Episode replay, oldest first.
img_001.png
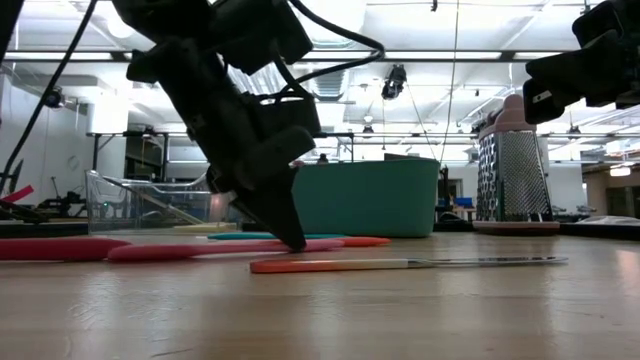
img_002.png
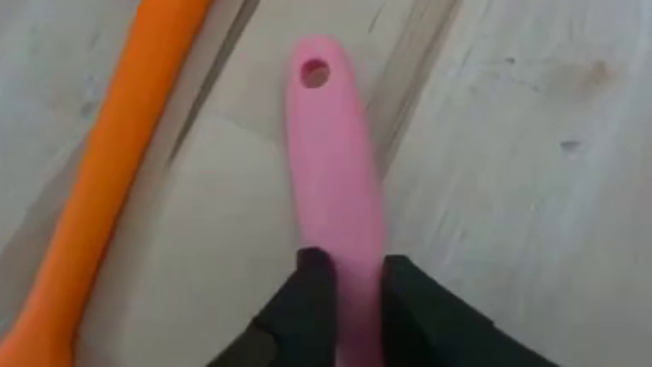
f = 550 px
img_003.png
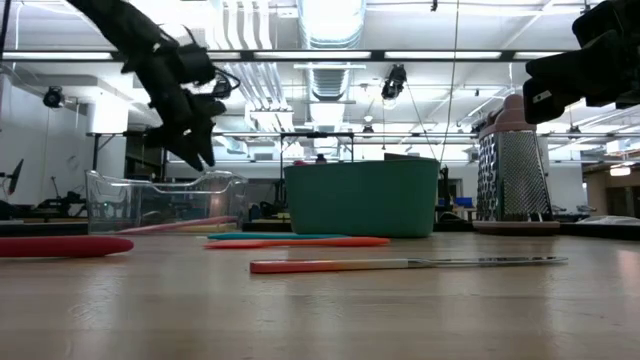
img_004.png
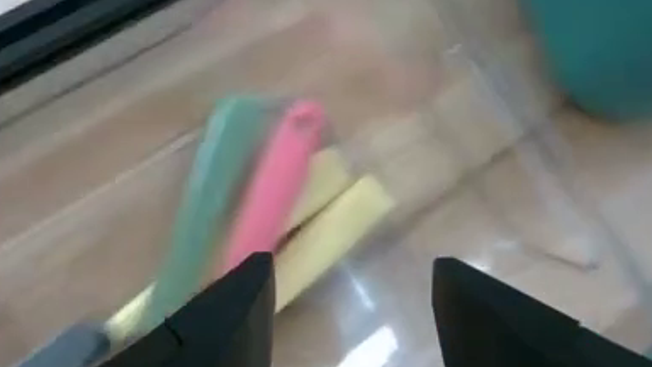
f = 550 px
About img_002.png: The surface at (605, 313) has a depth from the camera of 9 cm.
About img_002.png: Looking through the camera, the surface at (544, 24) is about 10 cm away.
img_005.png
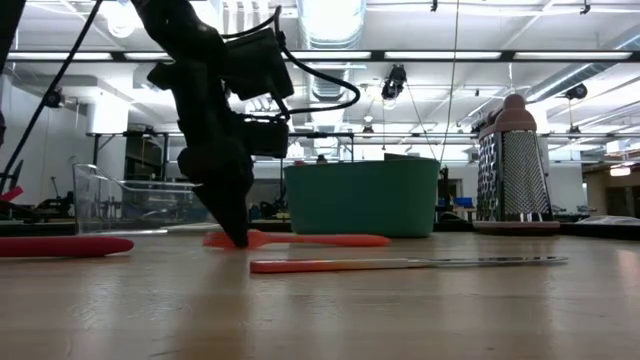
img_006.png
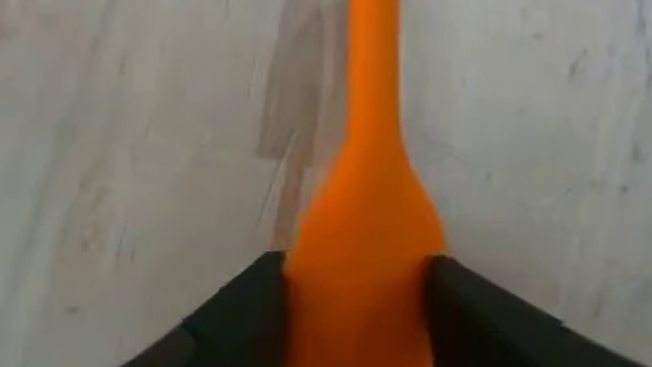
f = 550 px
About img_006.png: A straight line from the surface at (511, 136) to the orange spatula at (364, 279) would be 4 cm long.
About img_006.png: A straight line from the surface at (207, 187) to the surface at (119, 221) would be 2 cm long.
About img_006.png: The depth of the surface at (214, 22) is 10 cm.
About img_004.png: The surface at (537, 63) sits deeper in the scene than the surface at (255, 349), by 18 cm.
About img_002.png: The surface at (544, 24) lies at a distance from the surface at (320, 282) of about 6 cm.
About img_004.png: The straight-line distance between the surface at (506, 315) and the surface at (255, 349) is 4 cm.
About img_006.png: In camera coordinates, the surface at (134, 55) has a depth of 10 cm.
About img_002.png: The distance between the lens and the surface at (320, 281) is 8 cm.
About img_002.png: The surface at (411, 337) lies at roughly 8 cm from the camera.
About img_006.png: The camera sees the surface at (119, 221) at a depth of 11 cm.
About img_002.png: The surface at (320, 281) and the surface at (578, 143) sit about 5 cm from each other.
